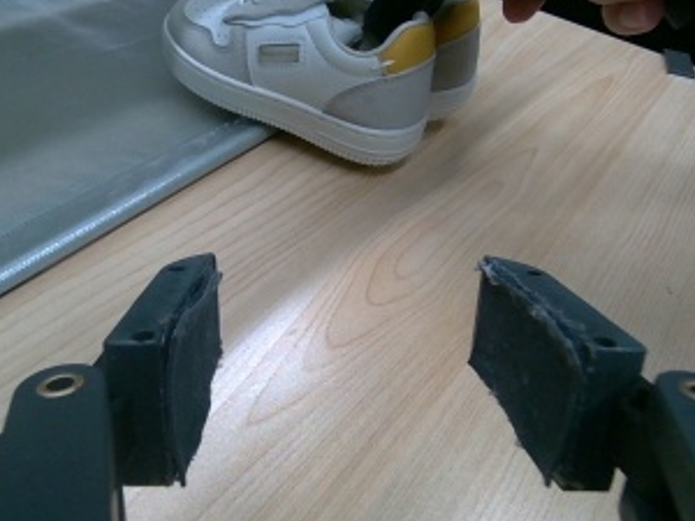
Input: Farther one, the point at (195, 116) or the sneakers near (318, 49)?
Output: the point at (195, 116)
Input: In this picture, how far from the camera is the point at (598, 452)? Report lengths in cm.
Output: about 7.7 centimeters
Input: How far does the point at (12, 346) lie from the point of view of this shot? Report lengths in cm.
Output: about 17.9 centimeters
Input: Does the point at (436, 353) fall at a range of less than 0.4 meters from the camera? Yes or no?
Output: yes
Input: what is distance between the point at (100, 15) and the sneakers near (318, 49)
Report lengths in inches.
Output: about 8.2 inches
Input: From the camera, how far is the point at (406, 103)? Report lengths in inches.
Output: about 10.3 inches
